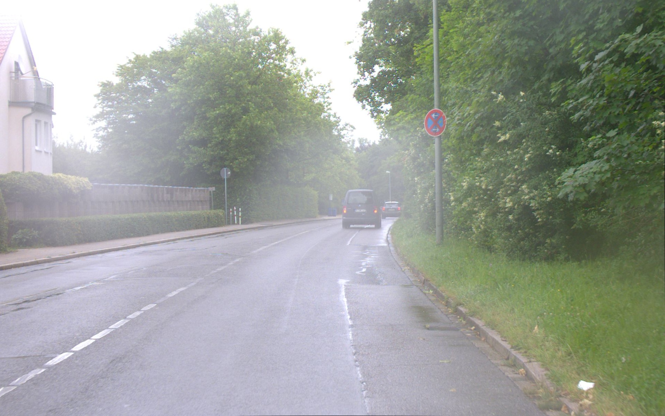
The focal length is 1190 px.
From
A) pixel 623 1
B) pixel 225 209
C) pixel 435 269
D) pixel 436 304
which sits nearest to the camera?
pixel 623 1

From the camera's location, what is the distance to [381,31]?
53126 millimetres

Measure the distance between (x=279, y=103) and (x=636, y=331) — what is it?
64.8m

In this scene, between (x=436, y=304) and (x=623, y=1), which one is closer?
(x=623, y=1)

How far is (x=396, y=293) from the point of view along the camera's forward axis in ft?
58.9

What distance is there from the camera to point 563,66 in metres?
18.3

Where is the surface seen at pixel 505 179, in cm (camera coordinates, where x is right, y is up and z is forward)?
(282, 40, 1907)

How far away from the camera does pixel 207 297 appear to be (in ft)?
56.2

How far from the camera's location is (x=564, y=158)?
18154 millimetres

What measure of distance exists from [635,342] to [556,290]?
438cm

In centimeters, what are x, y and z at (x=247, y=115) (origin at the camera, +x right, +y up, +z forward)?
(-516, 540, 7346)

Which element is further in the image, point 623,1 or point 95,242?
point 95,242

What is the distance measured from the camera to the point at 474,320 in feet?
46.3

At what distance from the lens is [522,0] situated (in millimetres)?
19005

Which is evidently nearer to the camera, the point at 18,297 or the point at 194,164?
the point at 18,297

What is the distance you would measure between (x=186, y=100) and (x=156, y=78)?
225 inches

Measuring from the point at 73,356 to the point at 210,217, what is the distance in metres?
47.5

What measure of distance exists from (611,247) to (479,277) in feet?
8.98

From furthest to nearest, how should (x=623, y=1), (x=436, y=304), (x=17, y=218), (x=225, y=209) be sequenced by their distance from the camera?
(x=225, y=209) > (x=17, y=218) > (x=436, y=304) > (x=623, y=1)

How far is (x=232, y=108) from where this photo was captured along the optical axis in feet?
236

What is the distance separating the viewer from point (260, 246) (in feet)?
108

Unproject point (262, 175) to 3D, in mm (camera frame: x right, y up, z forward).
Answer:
(-4341, 1760, 75856)

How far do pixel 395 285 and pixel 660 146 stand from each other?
6757 mm
